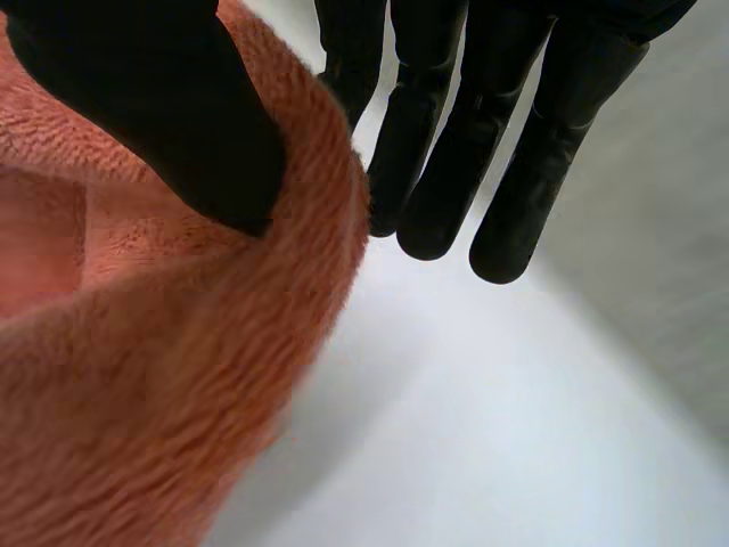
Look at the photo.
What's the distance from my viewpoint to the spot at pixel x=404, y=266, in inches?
Approximately 15.6 in
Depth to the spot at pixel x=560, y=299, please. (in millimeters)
Approximately 475 mm
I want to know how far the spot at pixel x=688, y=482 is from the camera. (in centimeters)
Approximately 40.3 cm
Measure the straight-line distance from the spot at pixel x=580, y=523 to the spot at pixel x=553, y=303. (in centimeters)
Approximately 21.1 cm
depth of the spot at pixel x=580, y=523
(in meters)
Approximately 0.325 m
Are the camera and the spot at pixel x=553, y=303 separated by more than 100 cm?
No
